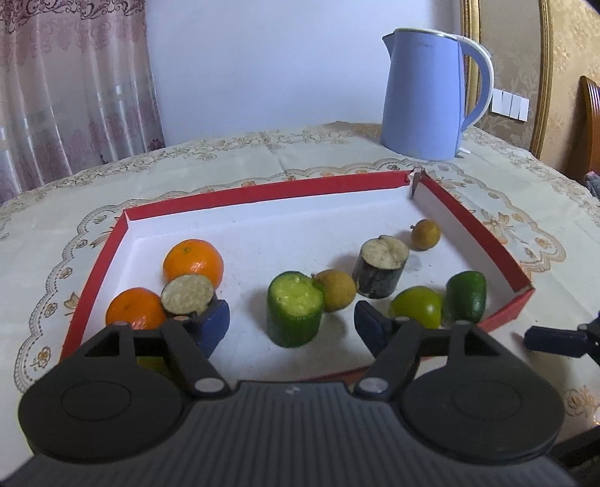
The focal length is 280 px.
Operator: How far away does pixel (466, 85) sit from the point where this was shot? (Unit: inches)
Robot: Estimated at 27.1 inches.
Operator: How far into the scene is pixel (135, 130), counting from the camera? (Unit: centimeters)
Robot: The camera is 100.6 centimeters from pixel (135, 130).
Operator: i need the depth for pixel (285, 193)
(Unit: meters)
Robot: Somewhere near 0.269 meters.
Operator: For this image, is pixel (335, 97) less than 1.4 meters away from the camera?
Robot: yes
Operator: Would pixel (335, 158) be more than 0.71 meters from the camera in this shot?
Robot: no
